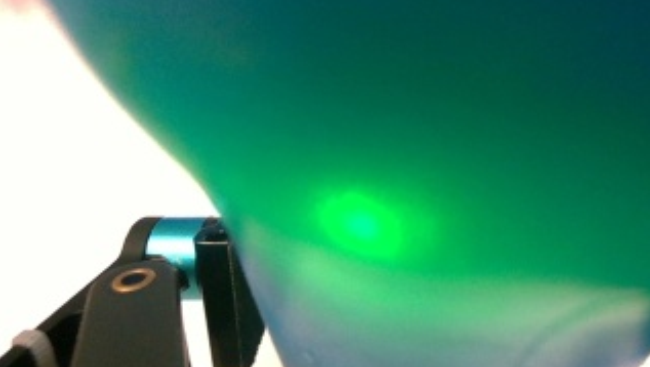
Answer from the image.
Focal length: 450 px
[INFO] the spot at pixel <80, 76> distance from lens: 27 centimeters
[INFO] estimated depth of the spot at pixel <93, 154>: 23 centimeters
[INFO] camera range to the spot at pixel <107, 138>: 23 centimeters
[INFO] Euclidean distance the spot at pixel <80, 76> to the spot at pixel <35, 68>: 3 centimeters
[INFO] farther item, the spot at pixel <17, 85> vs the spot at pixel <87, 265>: The spot at pixel <17, 85>
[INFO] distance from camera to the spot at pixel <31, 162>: 23 centimeters
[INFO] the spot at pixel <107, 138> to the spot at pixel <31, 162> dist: 4 centimeters
